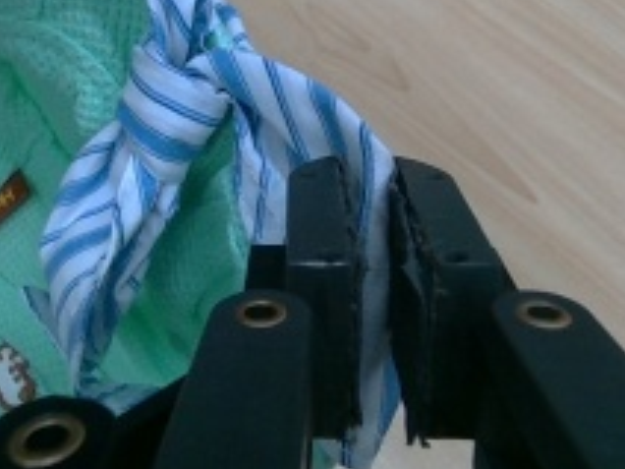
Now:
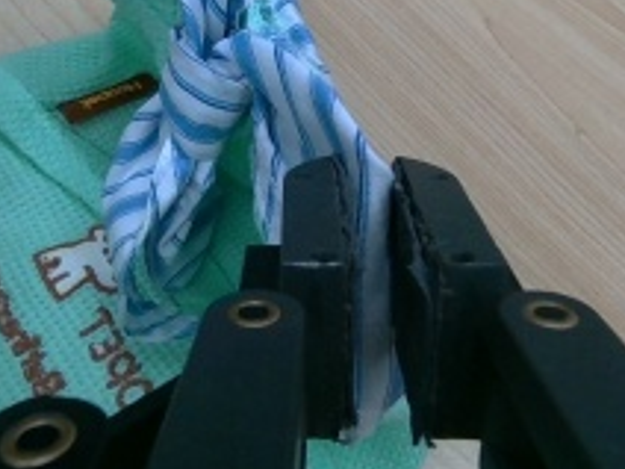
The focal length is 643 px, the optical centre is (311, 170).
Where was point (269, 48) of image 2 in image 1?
moved
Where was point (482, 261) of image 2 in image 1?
on the gripper
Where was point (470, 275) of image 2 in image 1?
on the gripper
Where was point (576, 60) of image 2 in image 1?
hidden
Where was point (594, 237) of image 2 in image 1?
hidden
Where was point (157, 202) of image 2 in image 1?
moved
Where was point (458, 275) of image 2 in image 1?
on the gripper
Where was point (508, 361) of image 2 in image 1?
on the gripper
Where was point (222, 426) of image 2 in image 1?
on the gripper
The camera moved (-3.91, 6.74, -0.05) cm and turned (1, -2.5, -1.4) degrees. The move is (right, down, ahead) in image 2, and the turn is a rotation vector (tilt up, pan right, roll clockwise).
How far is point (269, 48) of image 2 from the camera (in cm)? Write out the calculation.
Same point in image 1: it moved, so can't triangulate
Depth by eye ≈ 9.4 cm
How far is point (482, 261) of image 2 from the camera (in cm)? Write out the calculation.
Same point in image 1: it moves with the camera, so can't triangulate
Depth by eye ≈ 7.2 cm
